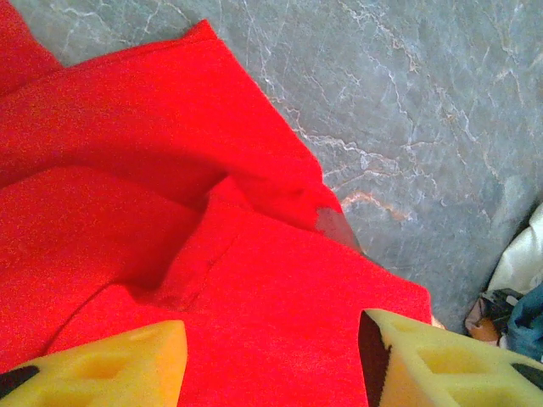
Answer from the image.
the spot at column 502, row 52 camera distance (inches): 11.0
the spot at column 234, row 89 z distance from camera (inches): 5.6
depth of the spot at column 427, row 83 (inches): 9.1
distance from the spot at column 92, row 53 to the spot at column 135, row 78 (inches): 0.7
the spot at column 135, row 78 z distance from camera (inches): 4.6
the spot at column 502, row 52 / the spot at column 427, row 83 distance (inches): 4.3
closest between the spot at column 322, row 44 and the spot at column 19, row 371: spot at column 19, row 371
